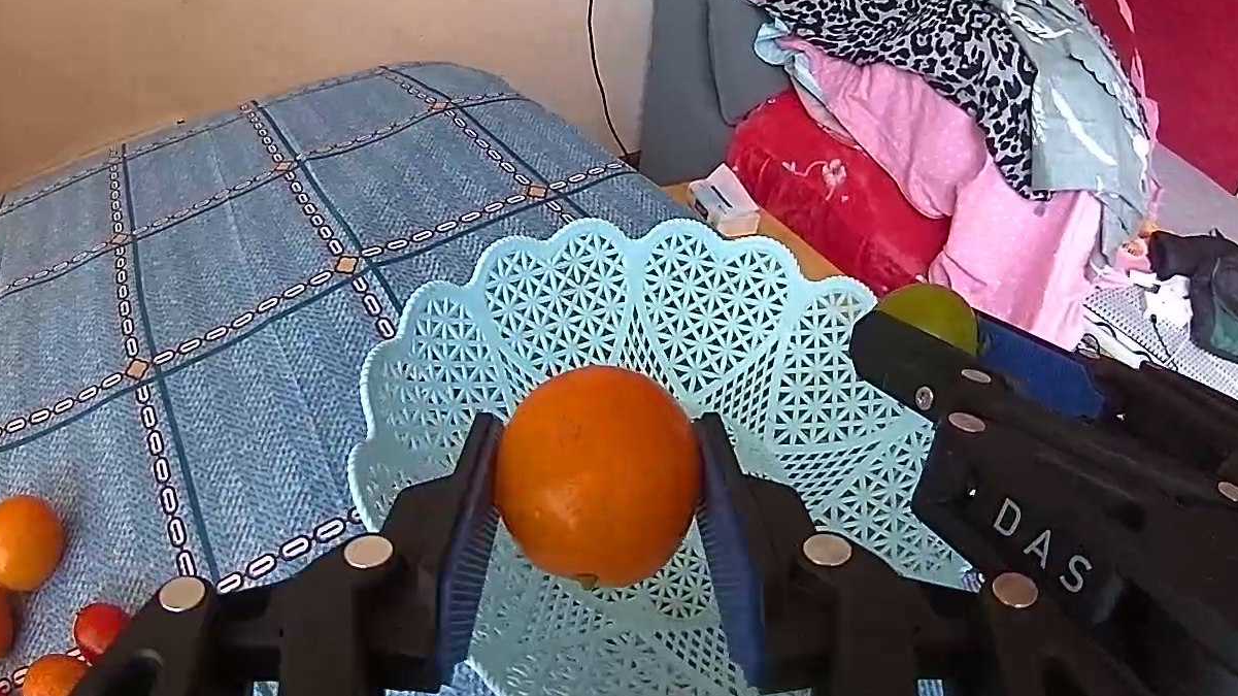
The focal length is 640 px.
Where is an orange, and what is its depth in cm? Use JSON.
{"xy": [597, 489], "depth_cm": 9.5}
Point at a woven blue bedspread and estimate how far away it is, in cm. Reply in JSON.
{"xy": [144, 339], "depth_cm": 26.4}
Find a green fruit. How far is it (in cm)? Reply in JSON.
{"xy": [929, 307], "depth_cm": 15.3}
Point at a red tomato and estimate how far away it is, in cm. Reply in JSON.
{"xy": [98, 615], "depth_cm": 14.7}
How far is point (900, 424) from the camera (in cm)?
21.8
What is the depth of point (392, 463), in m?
0.187
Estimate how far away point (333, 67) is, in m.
1.088
